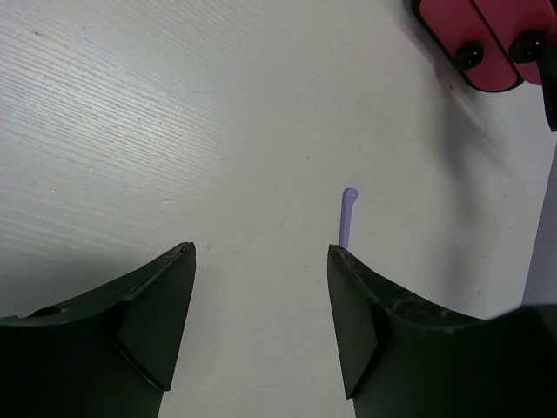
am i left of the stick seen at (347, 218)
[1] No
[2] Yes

2

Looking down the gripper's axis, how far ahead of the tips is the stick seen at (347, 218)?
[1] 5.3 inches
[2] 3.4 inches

1

